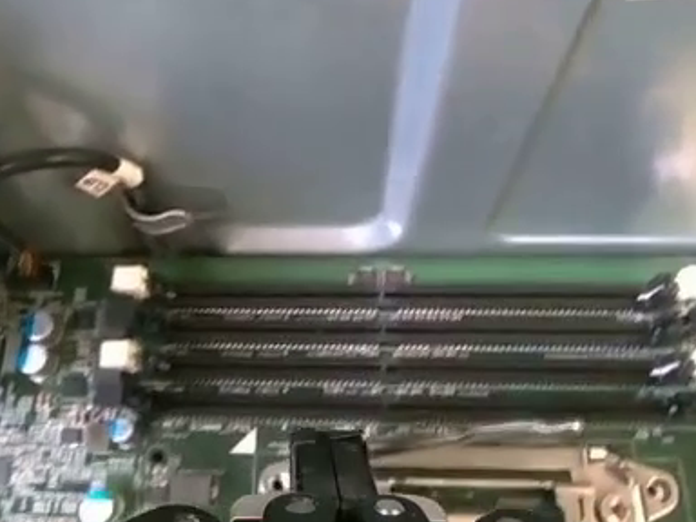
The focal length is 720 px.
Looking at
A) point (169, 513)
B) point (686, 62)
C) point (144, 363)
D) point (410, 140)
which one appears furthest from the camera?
point (144, 363)

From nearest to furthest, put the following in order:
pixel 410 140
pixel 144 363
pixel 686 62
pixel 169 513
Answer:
1. pixel 169 513
2. pixel 686 62
3. pixel 410 140
4. pixel 144 363

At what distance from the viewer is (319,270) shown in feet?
0.670

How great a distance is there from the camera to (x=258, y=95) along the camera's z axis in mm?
141

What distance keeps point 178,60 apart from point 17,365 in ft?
0.360

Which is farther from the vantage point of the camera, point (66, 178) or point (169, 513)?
point (66, 178)

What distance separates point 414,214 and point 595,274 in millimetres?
55

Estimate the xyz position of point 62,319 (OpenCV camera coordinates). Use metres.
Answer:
(-0.081, 0.017, 0.197)

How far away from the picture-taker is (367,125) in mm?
153

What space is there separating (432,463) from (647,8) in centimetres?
11.5

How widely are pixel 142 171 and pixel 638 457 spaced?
14.3 cm

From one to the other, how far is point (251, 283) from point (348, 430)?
0.161ft

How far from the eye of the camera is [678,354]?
0.610ft

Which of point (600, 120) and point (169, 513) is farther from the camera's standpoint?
point (600, 120)

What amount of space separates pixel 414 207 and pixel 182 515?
0.101 meters

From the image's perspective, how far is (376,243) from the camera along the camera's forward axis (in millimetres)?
203

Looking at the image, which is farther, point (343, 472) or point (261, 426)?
point (261, 426)

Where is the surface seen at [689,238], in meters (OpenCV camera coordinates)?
(0.091, -0.006, 0.201)

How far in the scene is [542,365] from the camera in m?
0.195

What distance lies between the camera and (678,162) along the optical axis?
0.536ft

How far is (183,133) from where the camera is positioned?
0.154 m

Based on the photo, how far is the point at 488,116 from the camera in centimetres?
14.5

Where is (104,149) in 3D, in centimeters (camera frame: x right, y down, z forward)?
(-5.5, -2.5, 15.8)
